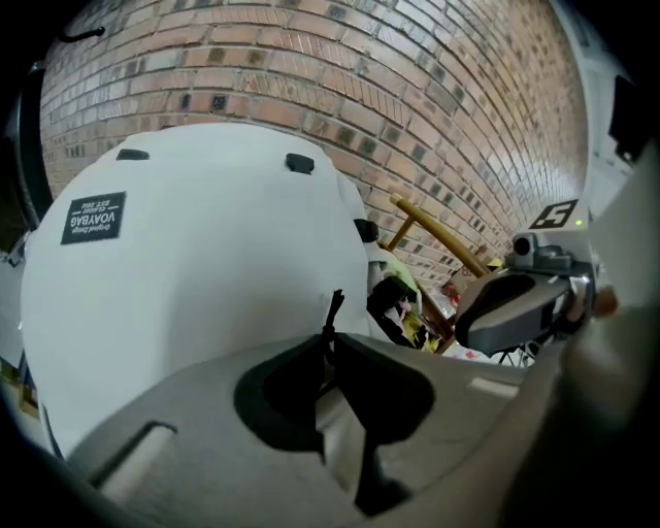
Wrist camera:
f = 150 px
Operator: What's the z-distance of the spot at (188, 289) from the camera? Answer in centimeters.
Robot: Looks like 6.2 cm.
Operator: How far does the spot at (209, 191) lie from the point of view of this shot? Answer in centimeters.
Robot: Looks like 8.5 cm.
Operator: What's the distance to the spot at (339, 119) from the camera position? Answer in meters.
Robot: The depth is 0.296 m.
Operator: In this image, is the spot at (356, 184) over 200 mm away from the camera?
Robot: Yes.
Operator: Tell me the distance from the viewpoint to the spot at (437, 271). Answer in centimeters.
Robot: Depth: 77.5 cm.
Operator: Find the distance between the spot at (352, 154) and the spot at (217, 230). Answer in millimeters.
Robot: Around 404 mm, point to point.
